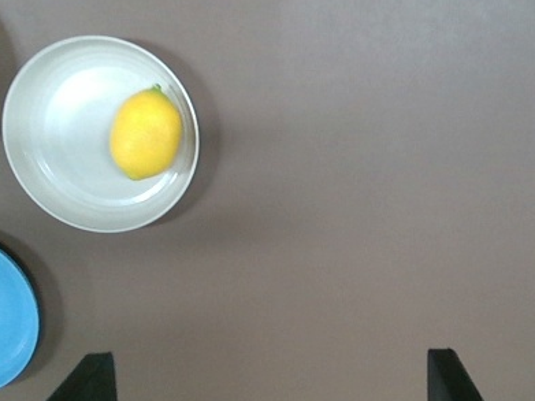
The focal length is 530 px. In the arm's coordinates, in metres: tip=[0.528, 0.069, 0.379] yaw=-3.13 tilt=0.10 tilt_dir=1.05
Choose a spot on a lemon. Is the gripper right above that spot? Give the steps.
Lemon: at (148, 125)
Where the gripper would land: (312, 146)
Offset right in the picture ~ -0.149 m
Offset up in the picture ~ 0.032 m
Picture right, in the arm's axes = (cos(yaw), sin(yaw)) = (cos(-3.13), sin(-3.13)) = (-1.000, -0.012)
Picture up, in the arm's axes = (-sin(yaw), cos(yaw)) = (0.012, -1.000)
Move = offset right * picture right + offset up * picture up = -0.149 * (-1.000, -0.012) + 0.032 * (0.012, -1.000) = (0.149, -0.030) m
New position = tip + move = (0.528, 0.069) + (0.149, -0.030) = (0.677, 0.039) m
Distance to move = sqrt(0.149**2 + (-0.030)**2) = 0.152 m
Lined up (within 0.02 m)? 0.152 >= 0.02, so no
